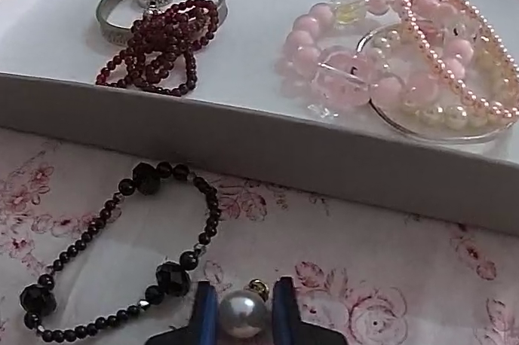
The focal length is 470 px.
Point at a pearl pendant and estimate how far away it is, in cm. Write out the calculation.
Pixel: (244, 315)
Endpoints: (244, 287), (244, 339)
Span in pixels = 339 - 287 = 52 px
Real span ≈ 1.4 cm
Distance = focal length * real span / span in pixels = 470 * 1.4 / 52 = 12.7 cm
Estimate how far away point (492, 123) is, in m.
0.149
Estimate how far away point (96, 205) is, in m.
0.153
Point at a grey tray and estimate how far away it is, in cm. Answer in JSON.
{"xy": [322, 160], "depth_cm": 13.3}
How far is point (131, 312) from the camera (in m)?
0.125
